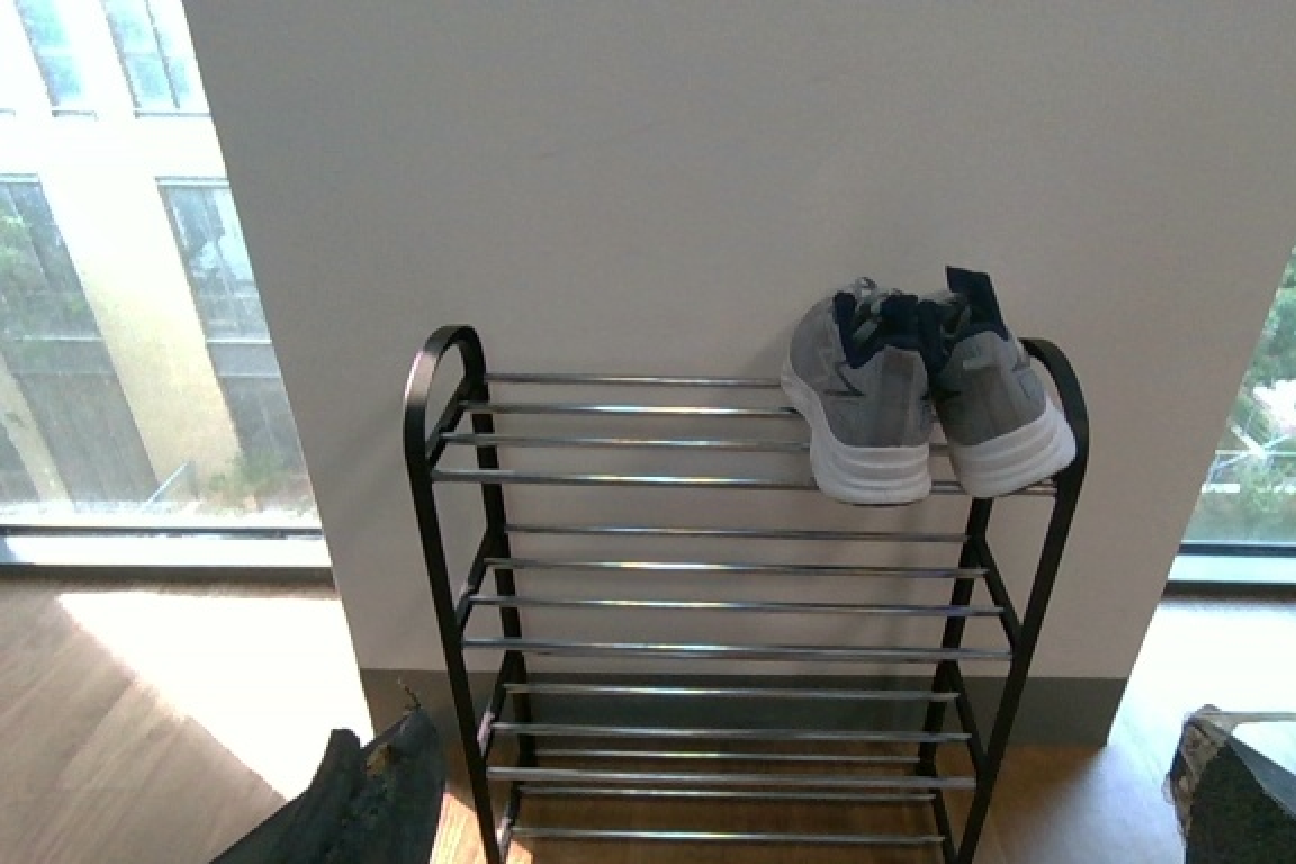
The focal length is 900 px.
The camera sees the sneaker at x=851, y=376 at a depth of 0.557 m.
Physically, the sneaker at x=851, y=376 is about 0.137 m in length.
